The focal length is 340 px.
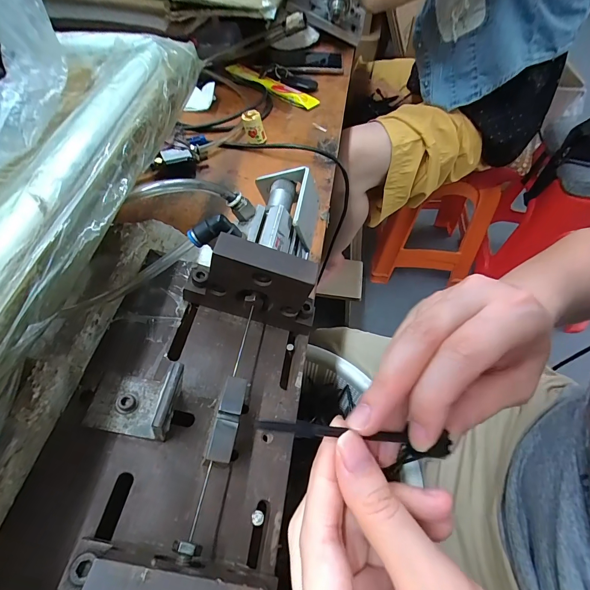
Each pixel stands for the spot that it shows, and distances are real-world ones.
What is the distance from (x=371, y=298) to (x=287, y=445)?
113.0 cm

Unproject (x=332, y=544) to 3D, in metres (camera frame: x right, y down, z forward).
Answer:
(0.013, 0.090, 0.121)

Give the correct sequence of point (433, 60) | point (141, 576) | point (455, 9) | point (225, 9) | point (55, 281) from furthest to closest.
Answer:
point (433, 60)
point (455, 9)
point (225, 9)
point (55, 281)
point (141, 576)

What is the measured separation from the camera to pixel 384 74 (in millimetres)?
1095

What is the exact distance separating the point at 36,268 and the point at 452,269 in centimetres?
121.5

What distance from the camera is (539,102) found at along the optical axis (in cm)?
69.7

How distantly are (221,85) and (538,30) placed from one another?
0.58m

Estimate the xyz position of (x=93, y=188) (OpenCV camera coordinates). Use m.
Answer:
(-0.118, -0.062, 0.198)

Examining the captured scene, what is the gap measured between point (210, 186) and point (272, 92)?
1.392 ft

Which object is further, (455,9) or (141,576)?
(455,9)

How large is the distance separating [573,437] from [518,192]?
3.606 feet

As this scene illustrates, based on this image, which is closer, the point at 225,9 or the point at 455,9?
the point at 225,9

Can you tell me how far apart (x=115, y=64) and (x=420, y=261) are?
105.5cm

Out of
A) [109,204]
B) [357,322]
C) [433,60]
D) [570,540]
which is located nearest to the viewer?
[109,204]

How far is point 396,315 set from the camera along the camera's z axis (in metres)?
1.35

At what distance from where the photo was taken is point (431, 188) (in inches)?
29.63

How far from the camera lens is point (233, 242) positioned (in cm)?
22.3

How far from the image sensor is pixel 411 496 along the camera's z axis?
141mm

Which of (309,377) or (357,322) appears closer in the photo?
(309,377)

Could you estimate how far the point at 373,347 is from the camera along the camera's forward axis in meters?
0.52

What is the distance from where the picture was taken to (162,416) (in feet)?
0.58

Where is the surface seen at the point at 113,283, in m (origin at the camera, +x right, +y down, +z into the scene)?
(-0.147, -0.009, 0.273)

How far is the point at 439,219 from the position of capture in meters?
1.39
